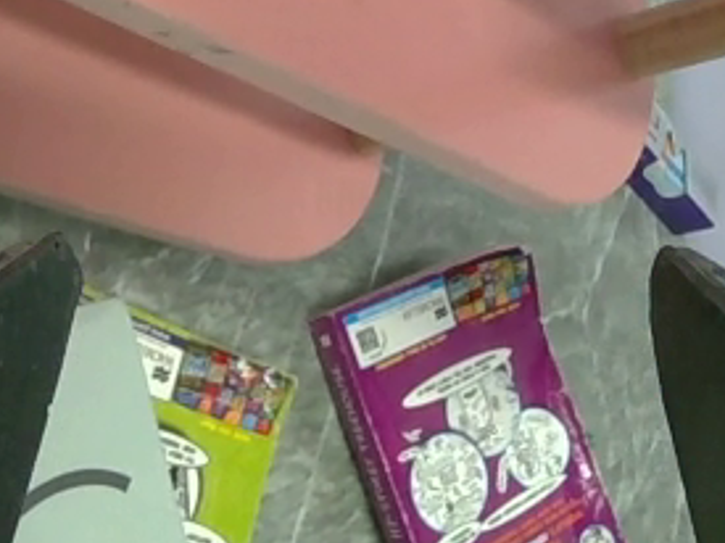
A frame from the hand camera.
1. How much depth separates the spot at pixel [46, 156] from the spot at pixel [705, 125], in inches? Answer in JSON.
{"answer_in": 21}
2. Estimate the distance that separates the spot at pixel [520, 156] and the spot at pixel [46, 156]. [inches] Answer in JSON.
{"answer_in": 8}
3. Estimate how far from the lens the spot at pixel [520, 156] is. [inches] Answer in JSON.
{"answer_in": 15}
